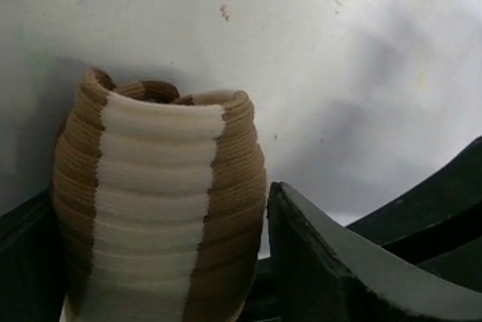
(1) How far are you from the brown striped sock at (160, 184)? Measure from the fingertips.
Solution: 2.7 centimeters
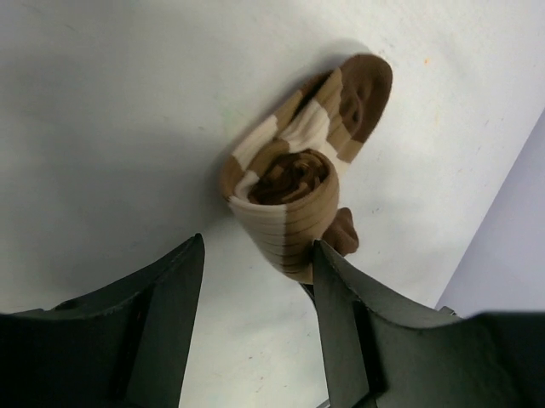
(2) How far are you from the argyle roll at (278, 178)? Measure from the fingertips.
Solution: 3.3 centimeters
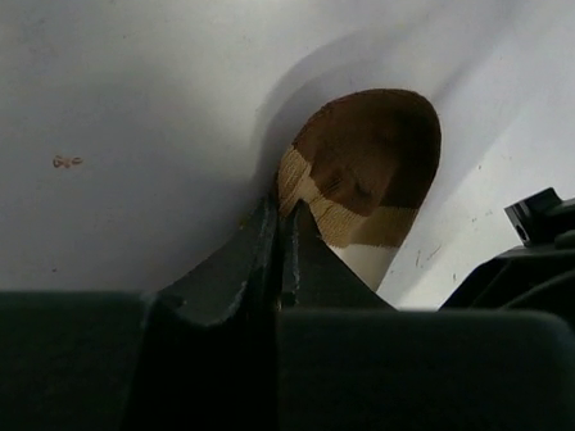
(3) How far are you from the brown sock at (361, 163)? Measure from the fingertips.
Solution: 3.0 centimeters
